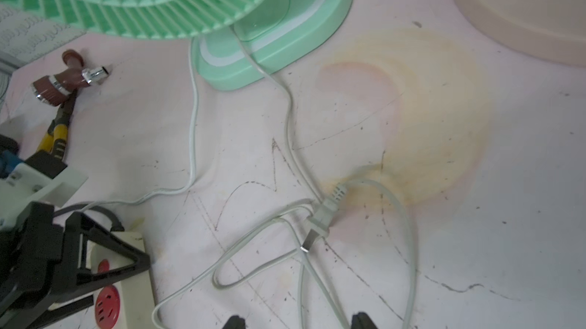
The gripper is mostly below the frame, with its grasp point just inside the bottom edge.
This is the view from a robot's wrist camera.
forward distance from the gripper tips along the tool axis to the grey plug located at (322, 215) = 101 mm
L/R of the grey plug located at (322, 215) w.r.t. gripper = Right
